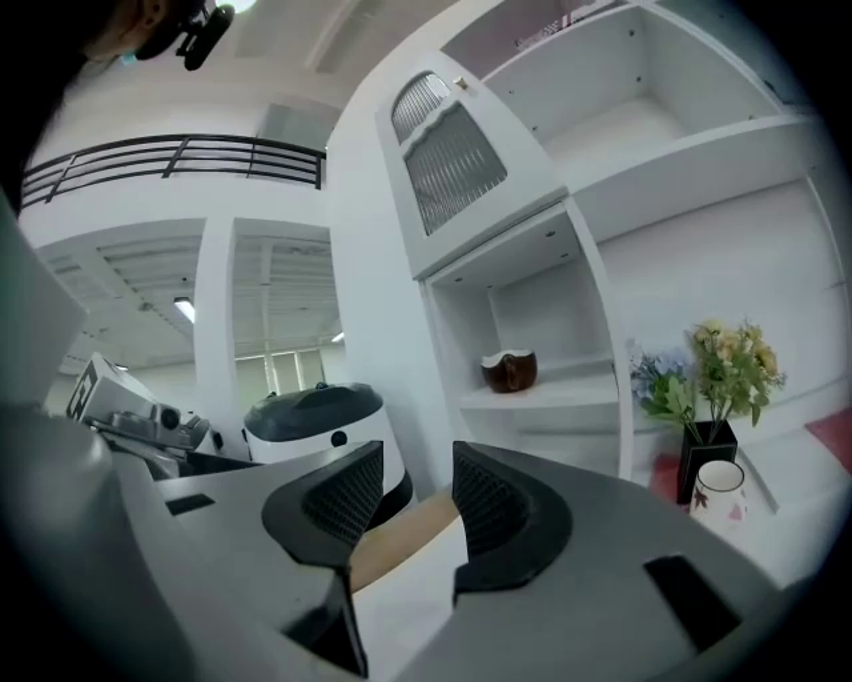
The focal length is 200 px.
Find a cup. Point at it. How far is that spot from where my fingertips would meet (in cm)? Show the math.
Where the fingertips would meet: pixel (412, 435), depth ≈ 10.7 cm
Cup: pixel (507, 370), depth ≈ 31.4 cm
Forward = object depth - fingertip depth = 31.4 - 10.7 = 20.7 cm
Right of the fingertips ≈ 14.3 cm
Down from the fingertips ≈ -0.4 cm
Total distance = √(forward² + right² + down²) = √(20.7² + 14.3² + (-0.4)²) = 25.2 cm
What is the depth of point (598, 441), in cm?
35.6
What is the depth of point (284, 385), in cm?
511.8
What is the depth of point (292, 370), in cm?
533.2
